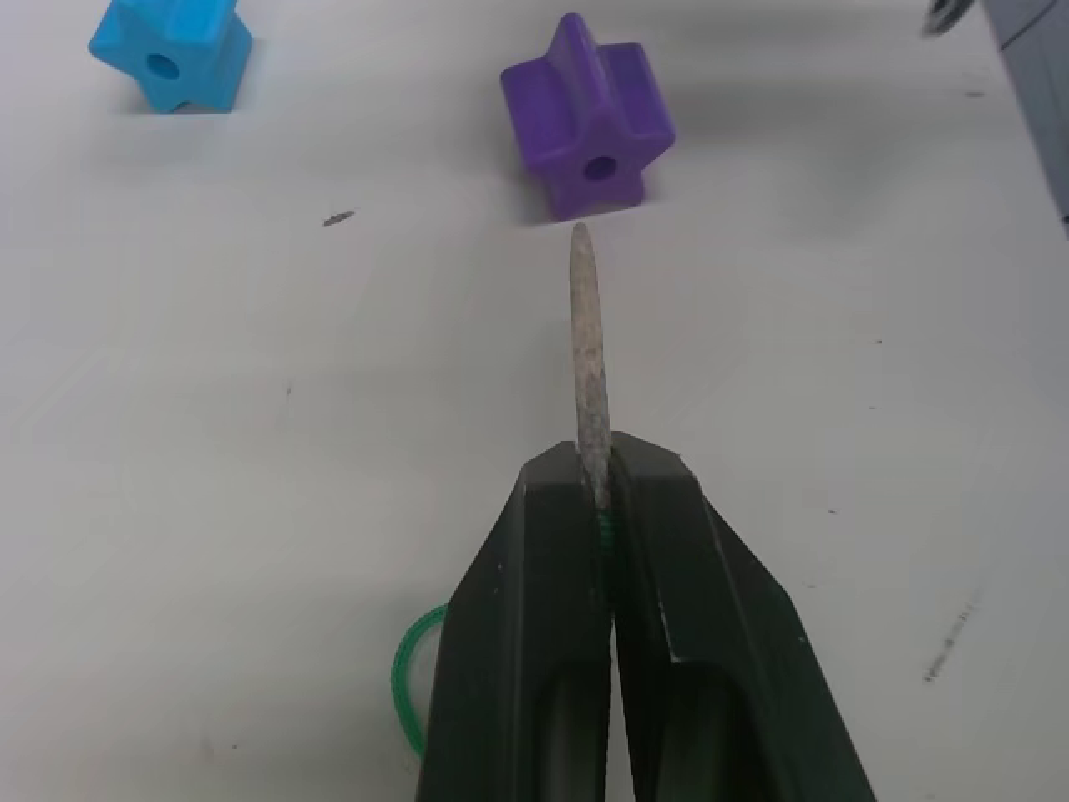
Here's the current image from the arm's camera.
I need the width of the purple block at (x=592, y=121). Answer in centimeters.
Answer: approx. 3.2 cm
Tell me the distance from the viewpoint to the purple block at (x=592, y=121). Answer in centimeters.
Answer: approx. 13.0 cm
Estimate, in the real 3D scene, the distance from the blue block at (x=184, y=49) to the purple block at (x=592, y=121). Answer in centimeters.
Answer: approx. 10.7 cm
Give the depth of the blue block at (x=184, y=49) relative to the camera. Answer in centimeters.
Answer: approx. 16.0 cm
